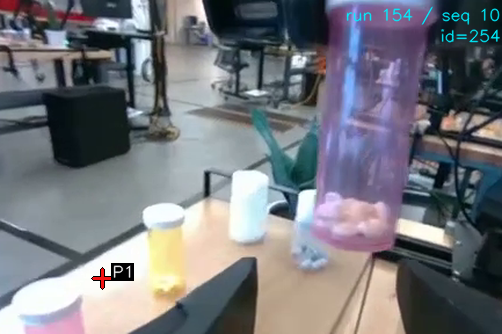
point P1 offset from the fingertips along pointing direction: 151 millimetres.
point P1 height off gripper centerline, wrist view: 89 millimetres down.
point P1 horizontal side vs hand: Left.
